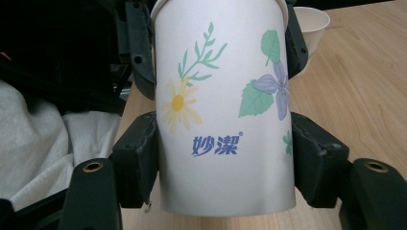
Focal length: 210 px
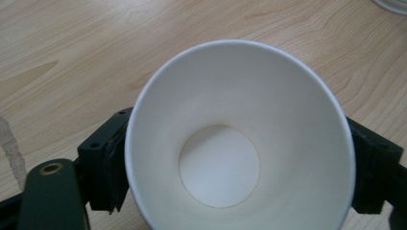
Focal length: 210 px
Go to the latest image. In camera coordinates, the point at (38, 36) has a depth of 6.5 inches.
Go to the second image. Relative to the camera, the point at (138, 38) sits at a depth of 6.7 inches.
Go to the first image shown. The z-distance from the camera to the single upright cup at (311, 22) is 11.6 inches.
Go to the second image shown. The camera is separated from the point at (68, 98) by 5.9 inches.
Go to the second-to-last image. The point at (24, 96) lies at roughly 10.2 inches from the camera.
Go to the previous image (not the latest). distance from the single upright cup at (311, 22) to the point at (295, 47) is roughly 9.2 inches
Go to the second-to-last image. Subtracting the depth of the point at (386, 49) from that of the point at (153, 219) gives -5.0 inches.
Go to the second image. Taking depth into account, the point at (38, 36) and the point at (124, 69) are 3.1 inches apart.
